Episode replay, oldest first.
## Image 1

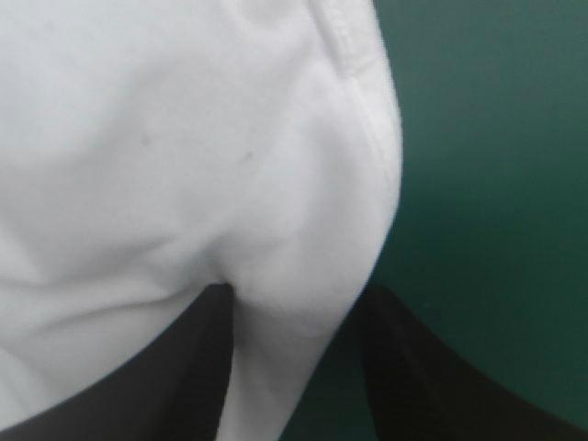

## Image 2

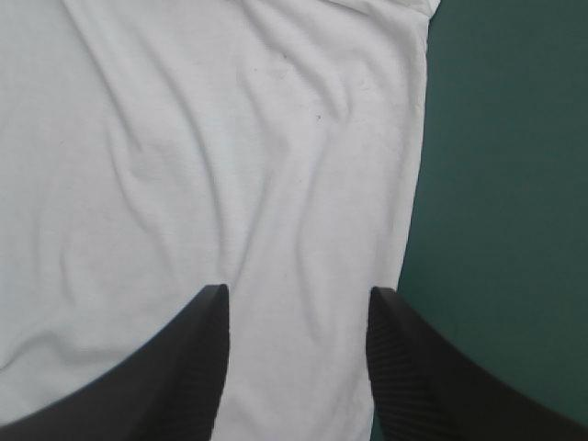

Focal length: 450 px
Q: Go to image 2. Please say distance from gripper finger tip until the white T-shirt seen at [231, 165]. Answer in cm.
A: 24.6 cm
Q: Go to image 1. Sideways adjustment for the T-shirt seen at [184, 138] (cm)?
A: Left by 2.8 cm
